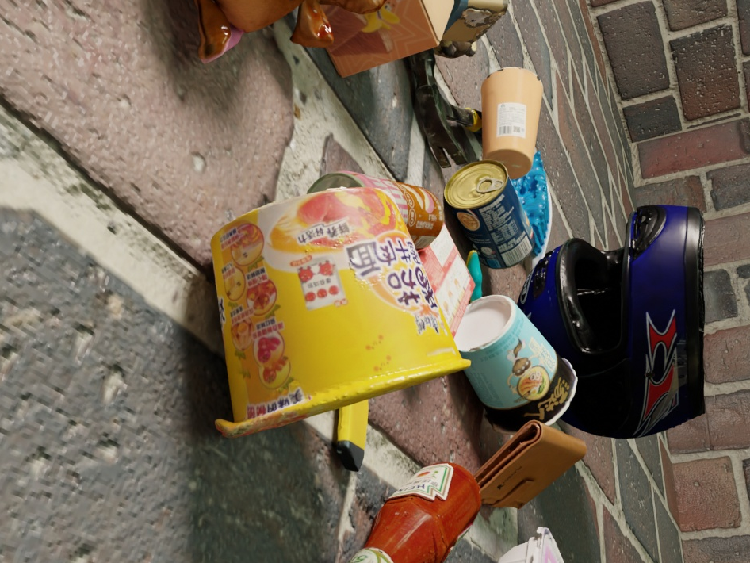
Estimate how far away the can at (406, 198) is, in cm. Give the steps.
Endpoints: (324, 174), (439, 234)
Real span ≈ 10.3 cm
Apparent span = √((439 - 324)² + (234 - 174)²) = 130 px
Focal length ≈ 730 px
Distance from the camera = focal length × real span / apparent span = 730 × 10.3 / 130 = 57.8 cm
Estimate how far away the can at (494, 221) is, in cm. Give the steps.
Endpoints: (465, 165), (515, 265)
Real span ≈ 12.9 cm
Apparent span = √((515 - 465)² + (265 - 165)²) = 112 px
Distance from the camera = focal length × real span / apparent span = 730 × 12.9 / 112 = 84.1 cm
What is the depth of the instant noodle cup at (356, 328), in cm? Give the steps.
Endpoints: (217, 430), (469, 362)
Real span ≈ 14.8 cm
Apparent span = √((469 - 217)² + (430 - 362)²) = 261 px
Distance from the camera = focal length × real span / apparent span = 730 × 14.8 / 261 = 41.4 cm
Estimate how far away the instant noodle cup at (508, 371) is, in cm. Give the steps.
Endpoints: (466, 307), (562, 414)
Real span ≈ 15.0 cm
Apparent span = √((562 - 466)² + (414 - 307)²) = 144 px
Distance from the camera = focal length × real span / apparent span = 730 × 15.0 / 144 = 76.0 cm
